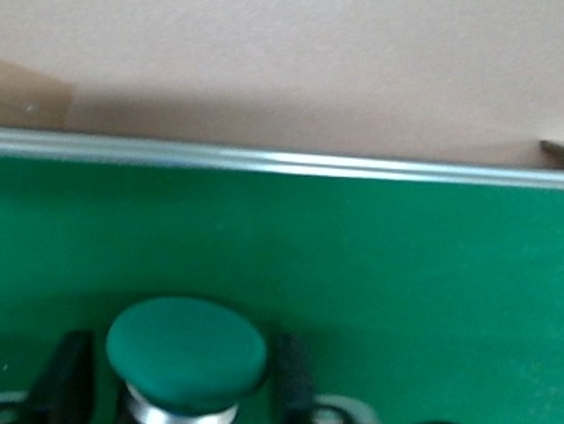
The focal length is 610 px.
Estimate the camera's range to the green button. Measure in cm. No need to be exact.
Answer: 13 cm
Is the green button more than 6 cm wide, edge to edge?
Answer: no
